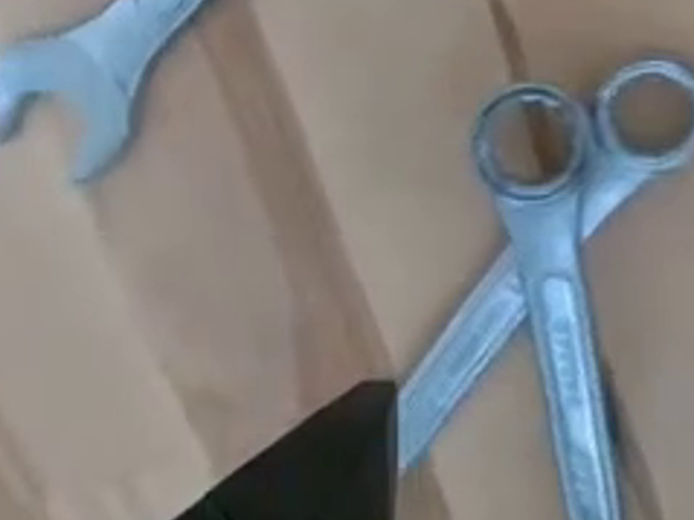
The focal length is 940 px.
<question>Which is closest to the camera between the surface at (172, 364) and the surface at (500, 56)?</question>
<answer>surface at (500, 56)</answer>
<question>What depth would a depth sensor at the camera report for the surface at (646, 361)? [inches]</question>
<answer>6.9</answer>
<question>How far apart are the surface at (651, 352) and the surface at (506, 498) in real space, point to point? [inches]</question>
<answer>1.7</answer>
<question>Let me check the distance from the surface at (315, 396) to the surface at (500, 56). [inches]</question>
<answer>3.0</answer>
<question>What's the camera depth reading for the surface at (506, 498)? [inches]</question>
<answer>7.5</answer>
